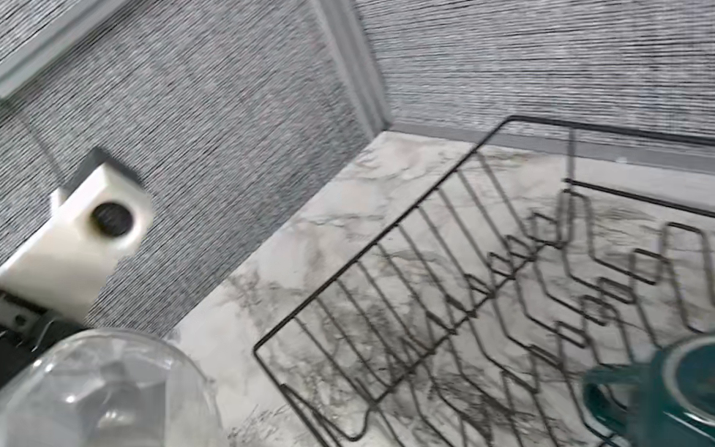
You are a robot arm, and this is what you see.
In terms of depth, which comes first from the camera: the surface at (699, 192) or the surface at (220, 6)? The surface at (699, 192)
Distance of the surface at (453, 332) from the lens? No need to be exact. 49 cm
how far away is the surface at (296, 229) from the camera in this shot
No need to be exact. 77 cm
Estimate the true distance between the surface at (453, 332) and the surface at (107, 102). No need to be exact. 53 cm
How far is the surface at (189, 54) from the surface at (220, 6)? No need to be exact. 8 cm
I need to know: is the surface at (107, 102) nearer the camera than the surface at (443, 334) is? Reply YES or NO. NO
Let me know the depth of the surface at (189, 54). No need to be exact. 71 cm
